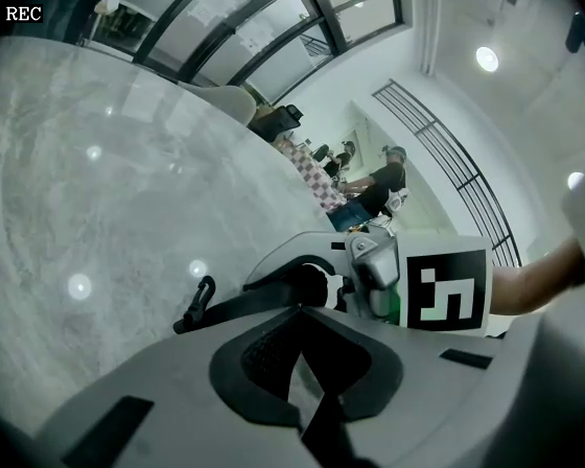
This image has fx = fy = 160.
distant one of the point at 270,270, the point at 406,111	the point at 406,111
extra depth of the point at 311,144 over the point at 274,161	328 cm
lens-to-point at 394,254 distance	9 cm
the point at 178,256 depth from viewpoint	13 cm
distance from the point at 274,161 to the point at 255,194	28 cm
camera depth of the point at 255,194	30 cm
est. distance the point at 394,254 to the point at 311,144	442 cm
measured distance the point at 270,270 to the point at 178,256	9 cm
